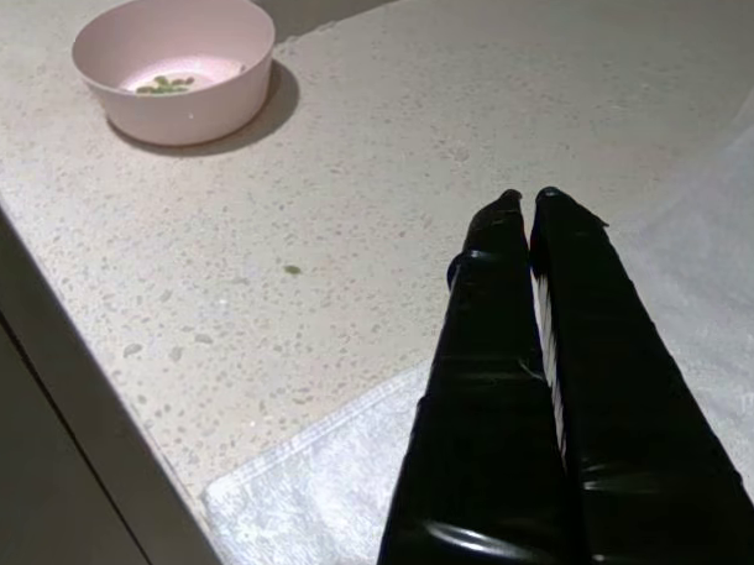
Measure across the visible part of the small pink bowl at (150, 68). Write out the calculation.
True span ≈ 11.9 cm
Edges: (77, 68), (270, 68)
Apparent span = 270 - 77 = 193 px
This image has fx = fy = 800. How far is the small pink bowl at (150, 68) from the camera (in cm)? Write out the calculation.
Depth = focal length * true span / apparent span = 800 * 11.9 / 193 = 49.3 cm
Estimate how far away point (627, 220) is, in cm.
44.4
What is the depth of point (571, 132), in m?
0.51
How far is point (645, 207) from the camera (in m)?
0.45
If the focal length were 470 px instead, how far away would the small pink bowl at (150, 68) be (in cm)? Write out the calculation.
Depth = focal length * true span / apparent span = 470 * 11.9 / 193 = 29.0 cm
